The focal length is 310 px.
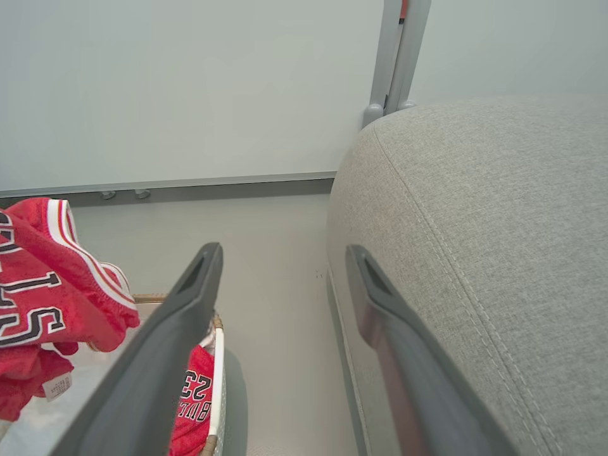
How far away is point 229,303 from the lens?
578 millimetres

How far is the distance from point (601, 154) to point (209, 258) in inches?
13.30

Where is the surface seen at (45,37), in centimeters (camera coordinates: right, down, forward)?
(-46.2, -34.6, 52.1)

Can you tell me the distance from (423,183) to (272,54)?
1.436 feet

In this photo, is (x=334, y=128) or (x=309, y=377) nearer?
(x=309, y=377)

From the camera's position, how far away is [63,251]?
0.250 meters

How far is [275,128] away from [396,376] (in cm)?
66.2

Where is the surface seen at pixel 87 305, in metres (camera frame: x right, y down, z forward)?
(-0.187, 0.066, 0.246)

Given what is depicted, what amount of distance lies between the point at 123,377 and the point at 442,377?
0.066 meters

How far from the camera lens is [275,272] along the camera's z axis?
63.9 centimetres

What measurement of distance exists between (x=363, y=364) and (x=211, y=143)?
1.837 ft

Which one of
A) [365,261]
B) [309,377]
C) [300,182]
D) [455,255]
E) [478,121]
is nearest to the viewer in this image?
[365,261]

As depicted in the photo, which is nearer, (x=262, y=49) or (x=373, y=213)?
(x=373, y=213)

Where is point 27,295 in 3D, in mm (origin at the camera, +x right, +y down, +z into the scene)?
(-209, 50, 210)

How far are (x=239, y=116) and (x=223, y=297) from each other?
373mm

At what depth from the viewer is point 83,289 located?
0.846 ft

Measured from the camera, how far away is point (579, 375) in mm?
160

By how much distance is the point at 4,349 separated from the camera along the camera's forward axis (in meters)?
0.191

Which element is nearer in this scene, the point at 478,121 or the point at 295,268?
the point at 478,121

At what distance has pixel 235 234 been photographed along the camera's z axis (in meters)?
0.721

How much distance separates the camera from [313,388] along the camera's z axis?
0.468m

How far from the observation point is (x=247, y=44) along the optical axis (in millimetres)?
573

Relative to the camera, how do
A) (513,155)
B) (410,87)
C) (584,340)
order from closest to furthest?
(584,340) → (513,155) → (410,87)
